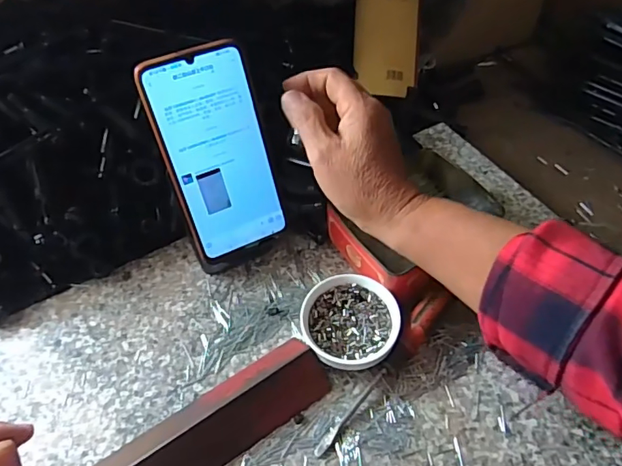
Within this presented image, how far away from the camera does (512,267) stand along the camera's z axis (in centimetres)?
28.8

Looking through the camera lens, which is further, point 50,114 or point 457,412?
point 50,114

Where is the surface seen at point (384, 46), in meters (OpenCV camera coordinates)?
(0.084, -0.211, 0.557)

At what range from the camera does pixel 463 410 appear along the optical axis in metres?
0.359

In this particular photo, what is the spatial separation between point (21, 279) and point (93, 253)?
0.192 feet

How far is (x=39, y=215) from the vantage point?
0.414 m

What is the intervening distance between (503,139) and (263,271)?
12.82 inches

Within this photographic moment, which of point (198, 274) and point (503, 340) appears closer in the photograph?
point (503, 340)

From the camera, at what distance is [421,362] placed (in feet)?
1.247

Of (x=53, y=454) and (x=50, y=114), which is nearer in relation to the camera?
(x=53, y=454)

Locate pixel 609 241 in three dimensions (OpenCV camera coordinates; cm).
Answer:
(28.4, 0.7, 47.6)

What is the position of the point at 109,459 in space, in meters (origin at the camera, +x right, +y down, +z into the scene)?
(-0.134, 0.150, 0.350)

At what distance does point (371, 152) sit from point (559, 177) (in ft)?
1.020

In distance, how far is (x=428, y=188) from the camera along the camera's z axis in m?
0.483

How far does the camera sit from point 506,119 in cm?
58.9

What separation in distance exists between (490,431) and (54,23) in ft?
1.589

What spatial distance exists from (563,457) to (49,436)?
346mm

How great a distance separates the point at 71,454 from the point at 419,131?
429 millimetres

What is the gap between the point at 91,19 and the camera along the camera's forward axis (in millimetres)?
457

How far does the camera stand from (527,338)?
0.292 meters

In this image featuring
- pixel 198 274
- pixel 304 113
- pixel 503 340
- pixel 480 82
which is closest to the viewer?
pixel 503 340

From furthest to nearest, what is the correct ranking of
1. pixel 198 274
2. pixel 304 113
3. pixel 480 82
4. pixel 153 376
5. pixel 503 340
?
pixel 480 82
pixel 198 274
pixel 153 376
pixel 304 113
pixel 503 340

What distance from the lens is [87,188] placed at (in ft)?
1.405
